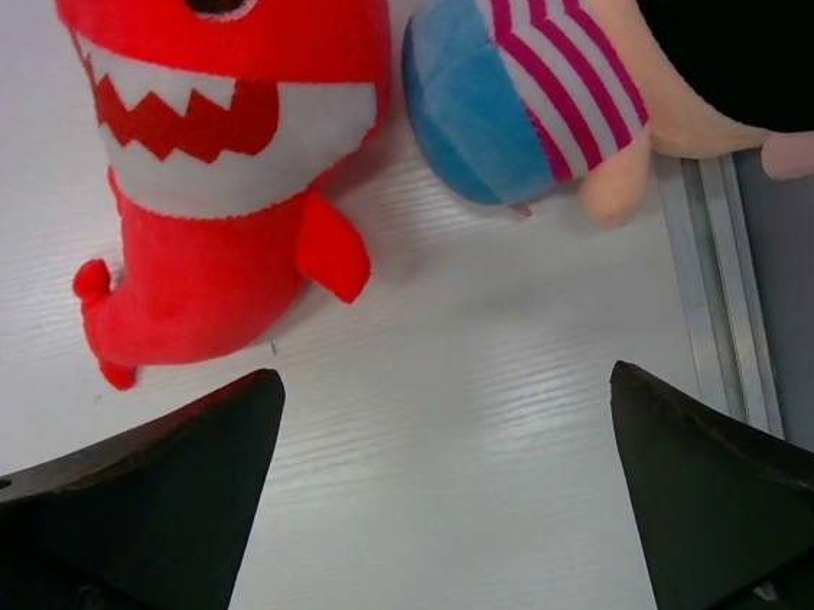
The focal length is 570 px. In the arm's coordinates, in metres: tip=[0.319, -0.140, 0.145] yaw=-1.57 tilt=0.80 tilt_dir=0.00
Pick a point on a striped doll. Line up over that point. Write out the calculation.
Striped doll: at (556, 69)
Spot straight below the gripper: (456, 326)
Gap right in the picture ≈ 0.035 m
Gap up in the picture ≈ 0.091 m
Picture right, in the arm's axes = (cos(yaw), sin(yaw)) = (cos(-1.57), sin(-1.57)) = (0.001, -1.000)
Picture up, in the arm's axes = (-sin(yaw), cos(yaw)) = (1.000, 0.001)
Move = gap right · picture right + gap up · picture up = 0.035 · (0.001, -1.000) + 0.091 · (1.000, 0.001) = (0.091, -0.035) m
New position = tip + move = (0.319, -0.140) + (0.091, -0.035) = (0.410, -0.175) m
Distance to move = √(0.091² + (-0.035)²) = 0.097 m
Lined up before the move (within 0.02 m)? 0.097 ≥ 0.02, so no
